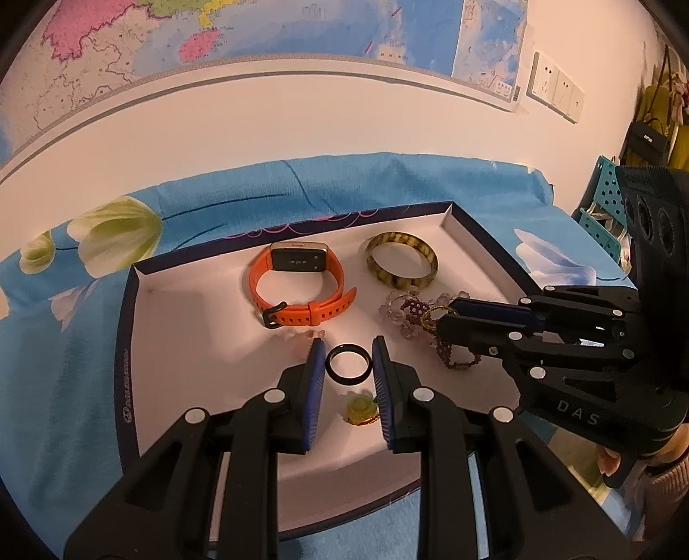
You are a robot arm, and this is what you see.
Checking: how far is the spot at <376, 304> from the spot at <368, 239>? In cm, please. -> 6.7
Checking: how far is the spot at <133, 217> from the spot at <371, 86>? In cm, please. -> 27.8
Checking: how far is the spot at <506, 341> from the spot at <324, 66>? In cm, please. -> 26.6
Which lies at a shorter distance from the camera: the spot at <133, 217> or the spot at <506, 341>? -> spot at <506, 341>
